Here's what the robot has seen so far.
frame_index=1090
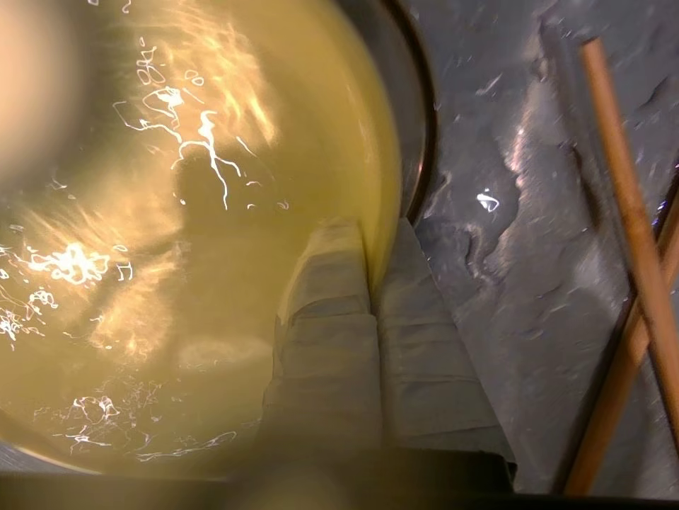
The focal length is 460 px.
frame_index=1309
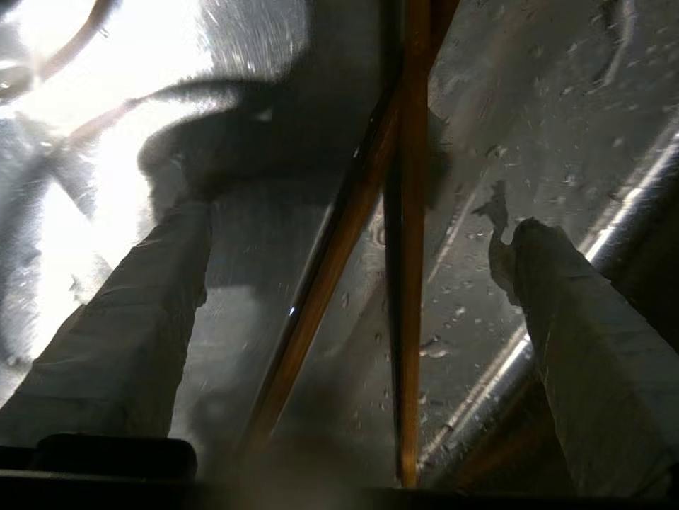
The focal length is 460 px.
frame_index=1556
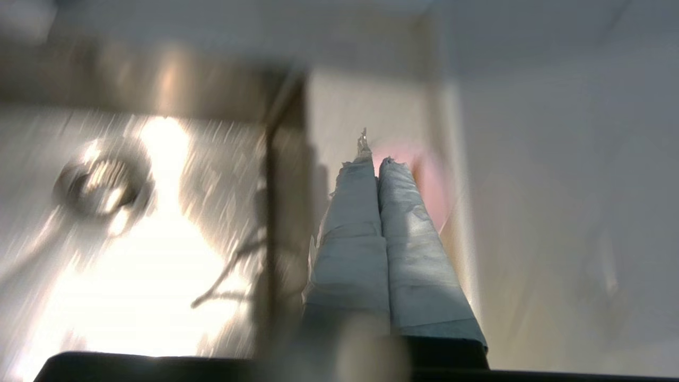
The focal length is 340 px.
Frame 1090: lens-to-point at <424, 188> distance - 15.4 cm
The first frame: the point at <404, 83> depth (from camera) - 14.1 cm
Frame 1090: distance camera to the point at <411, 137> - 14.6 cm
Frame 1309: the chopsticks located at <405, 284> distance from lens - 16.8 cm
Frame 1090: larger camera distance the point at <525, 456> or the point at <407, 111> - the point at <525, 456>
